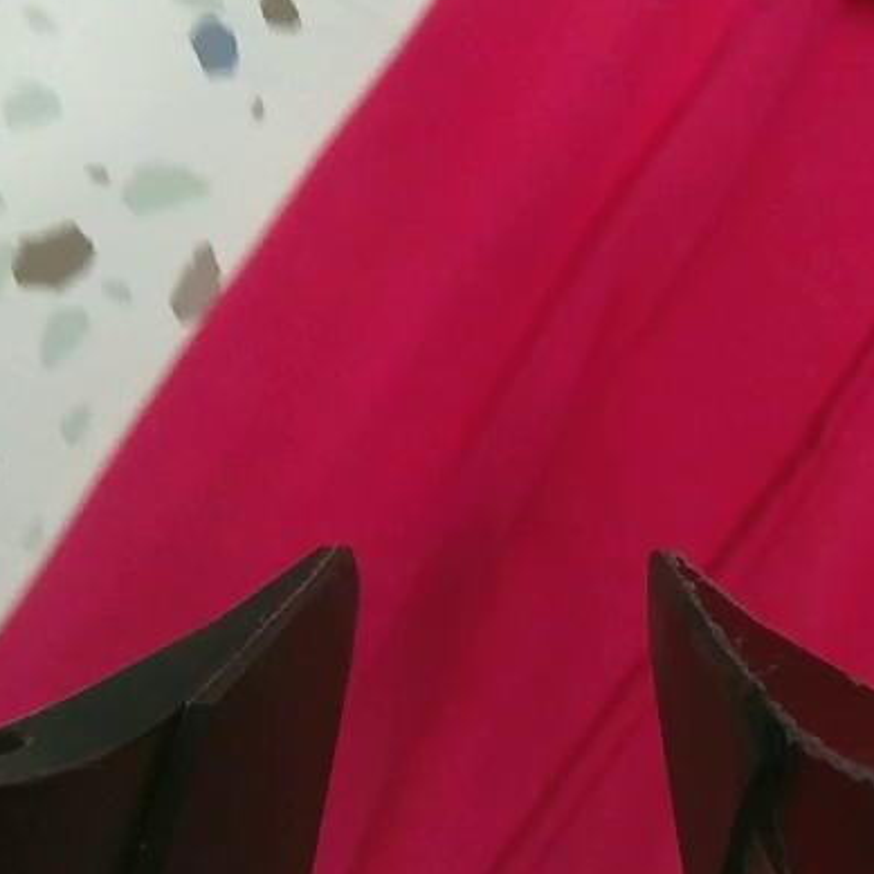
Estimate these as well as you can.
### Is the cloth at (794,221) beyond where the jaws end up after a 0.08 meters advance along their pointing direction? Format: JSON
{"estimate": true}

